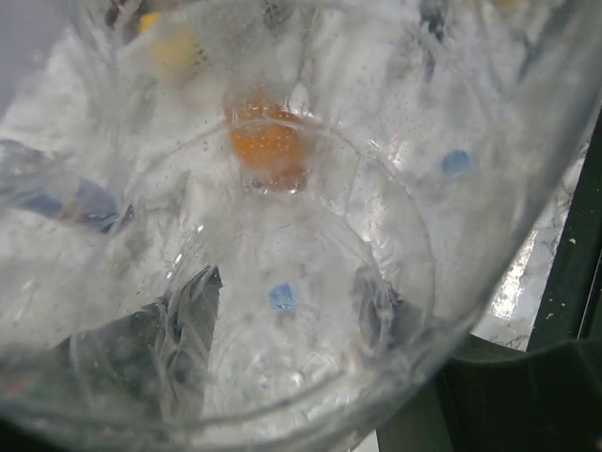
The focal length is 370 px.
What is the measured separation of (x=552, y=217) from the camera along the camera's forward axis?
0.328 m

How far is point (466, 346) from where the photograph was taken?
76 millimetres

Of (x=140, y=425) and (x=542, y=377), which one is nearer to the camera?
(x=542, y=377)

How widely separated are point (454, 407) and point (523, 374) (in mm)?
17

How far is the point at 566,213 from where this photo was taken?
32.7cm

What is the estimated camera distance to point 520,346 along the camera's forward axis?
0.304 metres

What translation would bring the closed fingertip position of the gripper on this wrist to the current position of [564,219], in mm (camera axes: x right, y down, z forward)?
(240, -28, 176)

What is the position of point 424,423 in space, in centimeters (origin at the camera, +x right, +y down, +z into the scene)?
(2.2, 3.5, 6.7)

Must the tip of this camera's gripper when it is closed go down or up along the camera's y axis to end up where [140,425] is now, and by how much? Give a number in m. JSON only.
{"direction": "down", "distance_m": 0.022}

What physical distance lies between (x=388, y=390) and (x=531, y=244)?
0.958 ft

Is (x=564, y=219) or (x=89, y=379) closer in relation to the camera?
(x=89, y=379)

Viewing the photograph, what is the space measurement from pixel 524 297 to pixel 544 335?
0.034 metres

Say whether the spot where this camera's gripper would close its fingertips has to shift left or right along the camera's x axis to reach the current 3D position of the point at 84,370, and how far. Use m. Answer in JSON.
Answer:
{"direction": "left", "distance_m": 0.028}

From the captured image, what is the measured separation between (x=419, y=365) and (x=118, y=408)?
0.190 ft

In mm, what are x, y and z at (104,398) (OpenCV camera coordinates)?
(-35, 30, 64)

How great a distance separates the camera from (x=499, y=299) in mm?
318

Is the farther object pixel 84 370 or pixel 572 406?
pixel 84 370

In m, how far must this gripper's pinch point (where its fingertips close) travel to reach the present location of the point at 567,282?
0.287

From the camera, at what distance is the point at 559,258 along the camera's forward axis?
32.0cm

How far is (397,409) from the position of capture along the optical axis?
0.283 ft

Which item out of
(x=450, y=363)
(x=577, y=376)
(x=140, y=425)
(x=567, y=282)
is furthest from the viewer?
(x=567, y=282)

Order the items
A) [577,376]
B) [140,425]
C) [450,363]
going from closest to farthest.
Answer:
1. [577,376]
2. [450,363]
3. [140,425]

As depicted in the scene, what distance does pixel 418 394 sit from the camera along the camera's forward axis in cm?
7.0

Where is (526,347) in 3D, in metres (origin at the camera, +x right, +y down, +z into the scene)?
(0.185, 0.097, 0.303)

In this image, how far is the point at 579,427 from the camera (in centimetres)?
3.4

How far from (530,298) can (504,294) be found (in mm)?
20

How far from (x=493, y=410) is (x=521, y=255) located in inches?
12.67
